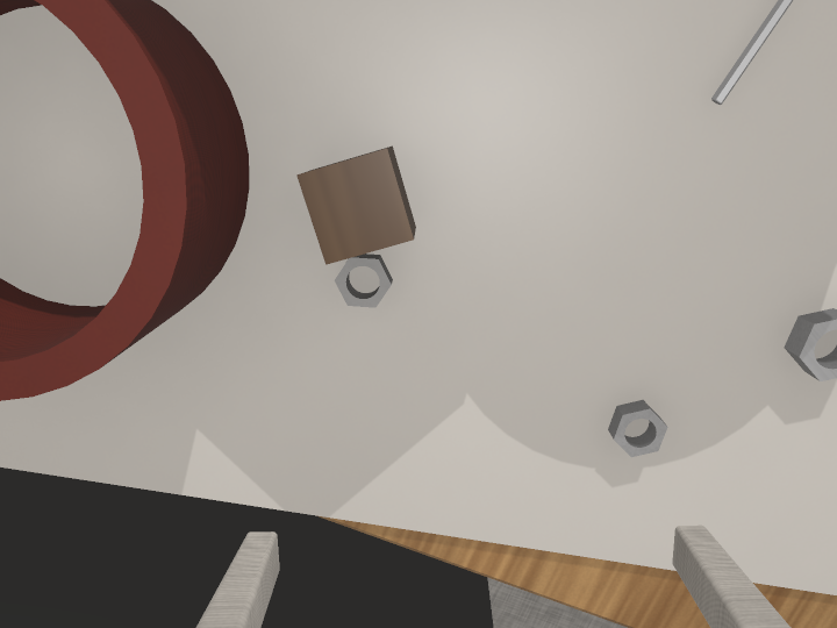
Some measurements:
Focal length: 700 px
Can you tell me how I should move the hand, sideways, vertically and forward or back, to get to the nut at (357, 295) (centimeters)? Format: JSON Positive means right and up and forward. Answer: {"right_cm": -2.7, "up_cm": 3.9, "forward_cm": 5.6}
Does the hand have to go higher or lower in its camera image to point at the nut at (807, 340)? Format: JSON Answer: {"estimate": "up"}
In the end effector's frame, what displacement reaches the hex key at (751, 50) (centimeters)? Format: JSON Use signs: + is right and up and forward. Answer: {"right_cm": 6.9, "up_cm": 9.9, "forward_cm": 5.5}
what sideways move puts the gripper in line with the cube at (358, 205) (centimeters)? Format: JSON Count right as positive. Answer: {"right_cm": -2.5}
